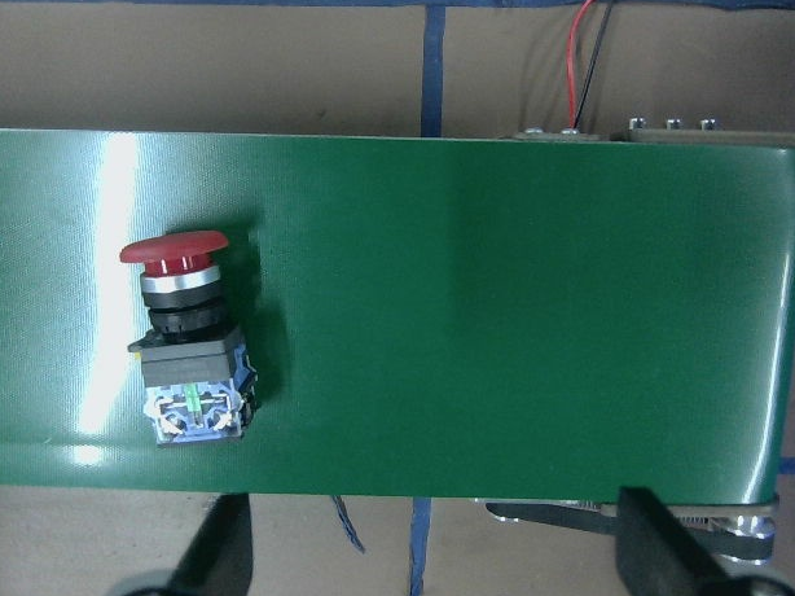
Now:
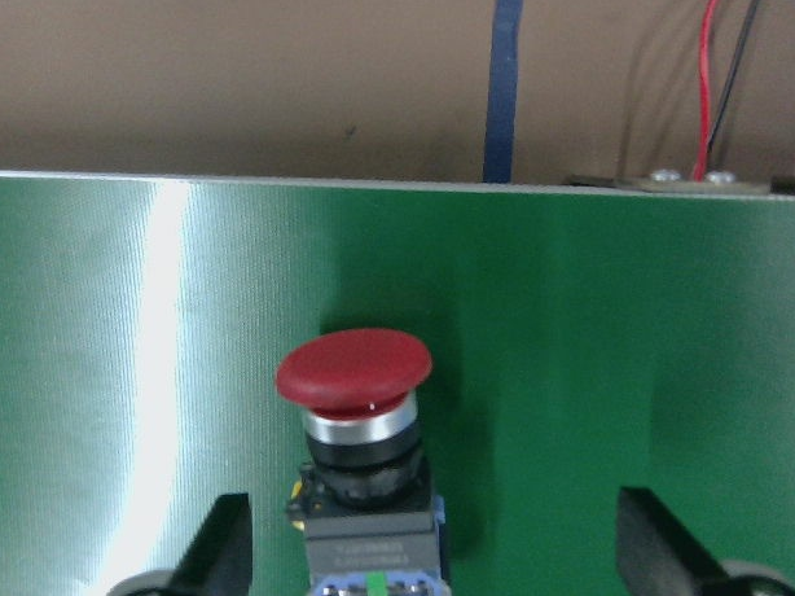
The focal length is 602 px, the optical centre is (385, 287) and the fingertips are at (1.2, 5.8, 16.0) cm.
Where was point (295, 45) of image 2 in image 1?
[279, 51]
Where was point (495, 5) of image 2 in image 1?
[425, 23]
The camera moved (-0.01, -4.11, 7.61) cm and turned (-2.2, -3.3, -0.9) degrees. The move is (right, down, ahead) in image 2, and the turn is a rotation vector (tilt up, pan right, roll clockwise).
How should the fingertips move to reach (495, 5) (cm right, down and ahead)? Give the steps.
Match in image 1: (425, 23)
Lens distortion: small
Without the rotation = (425, 23) rotated by (2.2, 3.3, 0.9) degrees = (465, -6)
Shift in x = 465 − 495 = -30 px
Pixels from centre = 465 − 385 = 80 px
Depth = (focal length × move right − pixels from centre × move ahead) / shift = (602 × (-0.01) − 80 × 7.61) / (-30) = (-6.02 − 608.8) / (-30) = -614.82 / (-30) = 20.5 cm
Right of the camera = (x − centre x) × depth / focal length = (495 − 385) × 20.5 / 602 = 3.7 cm
Down from the camera = (y − centre y) × depth / focal length = (5 − 287) × 20.5 / 602 = -9.6 cm
From the fingertips = (right, down, depth) − fingertips = (3.7, -9.6, 20.5) − (1.2, 5.8, 16.0) = (2.5, -15.4, 4.5) cm
Would closing now pinch that exact spot? no
